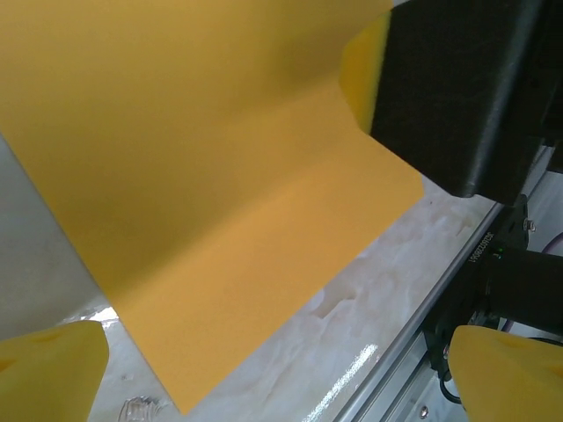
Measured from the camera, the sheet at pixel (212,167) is 12.9 cm away.
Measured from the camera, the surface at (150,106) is 11.1 cm away.
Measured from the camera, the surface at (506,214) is 31.6 cm away.
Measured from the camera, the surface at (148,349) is 12.3 cm away.
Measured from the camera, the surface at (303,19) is 14.6 cm away.
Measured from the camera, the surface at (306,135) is 15.6 cm away.
